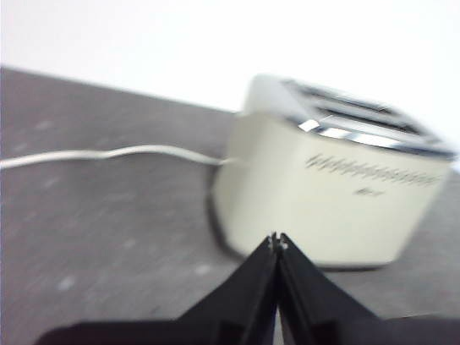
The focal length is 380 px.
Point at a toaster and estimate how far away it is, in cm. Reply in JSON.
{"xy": [327, 167], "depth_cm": 37.0}
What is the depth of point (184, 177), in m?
0.54
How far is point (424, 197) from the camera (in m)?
0.44
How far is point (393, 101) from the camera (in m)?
0.96
